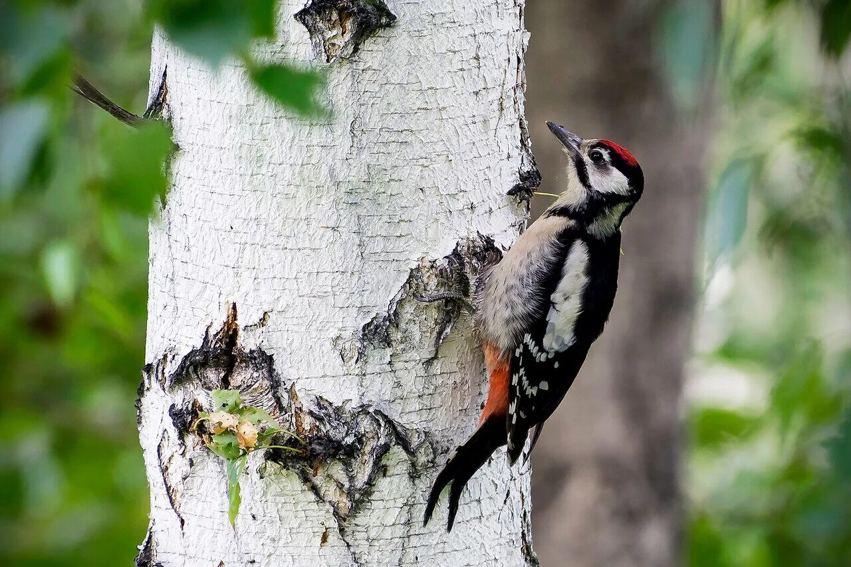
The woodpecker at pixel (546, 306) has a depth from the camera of 26.2 inches.
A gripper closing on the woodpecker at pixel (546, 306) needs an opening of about 2.6 inches.
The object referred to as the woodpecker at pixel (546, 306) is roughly 8.3 inches long.
